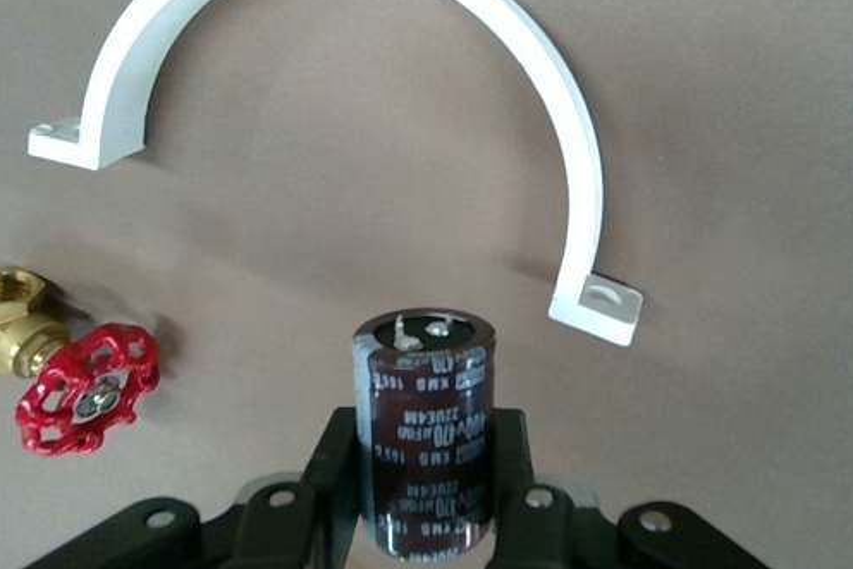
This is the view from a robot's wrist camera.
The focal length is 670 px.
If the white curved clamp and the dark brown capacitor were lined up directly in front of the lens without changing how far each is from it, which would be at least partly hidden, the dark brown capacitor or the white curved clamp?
the white curved clamp
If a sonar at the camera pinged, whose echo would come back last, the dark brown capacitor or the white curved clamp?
the white curved clamp
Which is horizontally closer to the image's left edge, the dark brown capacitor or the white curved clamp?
the dark brown capacitor
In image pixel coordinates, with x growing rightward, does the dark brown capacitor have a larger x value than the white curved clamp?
no
